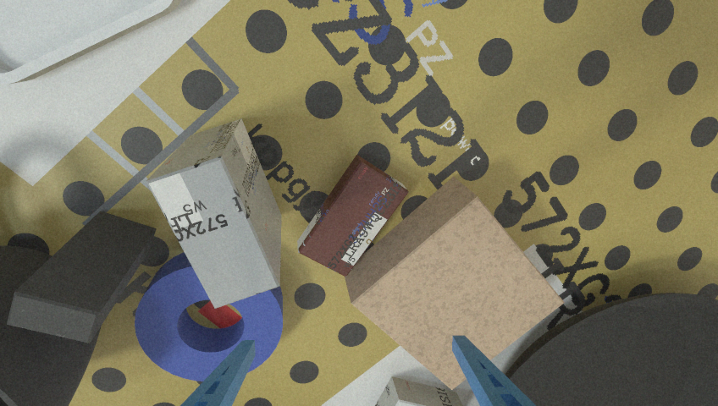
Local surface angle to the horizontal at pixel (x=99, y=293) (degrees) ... 90 degrees
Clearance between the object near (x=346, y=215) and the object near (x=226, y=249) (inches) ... 0.6 inches
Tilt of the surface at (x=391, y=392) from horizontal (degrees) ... 89 degrees
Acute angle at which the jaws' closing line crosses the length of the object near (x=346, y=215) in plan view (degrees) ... 55 degrees
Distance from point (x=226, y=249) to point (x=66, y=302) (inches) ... 2.2 inches
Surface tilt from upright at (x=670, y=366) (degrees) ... 90 degrees
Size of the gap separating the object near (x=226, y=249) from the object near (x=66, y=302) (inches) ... 1.3 inches
